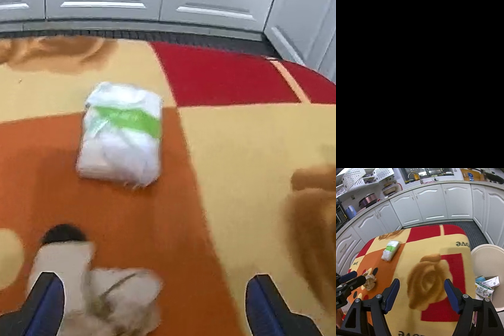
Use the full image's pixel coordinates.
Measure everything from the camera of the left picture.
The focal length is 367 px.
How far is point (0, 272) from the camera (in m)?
0.184
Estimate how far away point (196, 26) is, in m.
1.402
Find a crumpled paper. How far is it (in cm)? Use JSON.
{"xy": [109, 323], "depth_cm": 14.9}
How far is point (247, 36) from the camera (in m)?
1.452
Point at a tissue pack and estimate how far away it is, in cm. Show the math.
Position in the image: (121, 142)
Endpoints: (82, 128), (161, 139)
Span in pixels = √((161 − 82)² + (139 − 128)²) = 80 px
Real span ≈ 5.2 cm
Depth = focal length × real span ÷ span in pixels = 367 × 5.2 ÷ 80 = 23.9 cm
